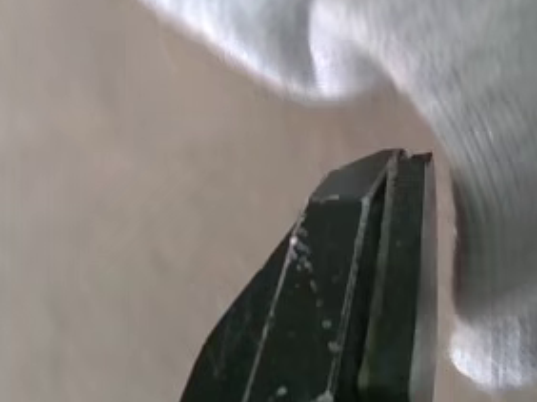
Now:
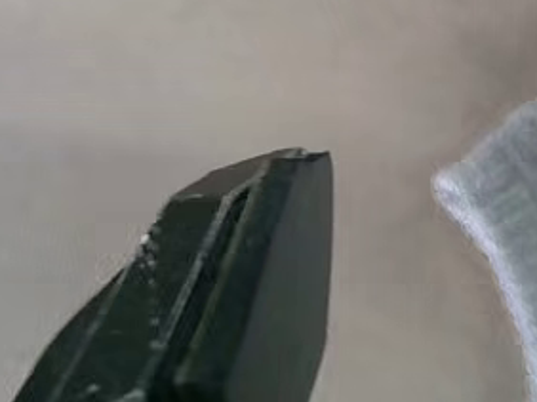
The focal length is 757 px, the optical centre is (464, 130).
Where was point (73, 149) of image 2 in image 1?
out of view
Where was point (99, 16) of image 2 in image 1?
out of view
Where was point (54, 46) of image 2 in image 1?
out of view
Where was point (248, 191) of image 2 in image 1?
on the gripper
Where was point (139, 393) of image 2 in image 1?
on the gripper
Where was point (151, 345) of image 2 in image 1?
on the gripper
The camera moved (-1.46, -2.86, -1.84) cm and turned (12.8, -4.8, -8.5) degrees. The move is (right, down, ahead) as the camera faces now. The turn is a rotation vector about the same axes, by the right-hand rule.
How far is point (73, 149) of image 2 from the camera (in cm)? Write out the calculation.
In image 1: out of view, so can't triangulate
Depth by eye ≈ 13.1 cm
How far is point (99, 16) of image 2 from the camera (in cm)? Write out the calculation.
In image 1: out of view, so can't triangulate
Depth by eye ≈ 14.0 cm
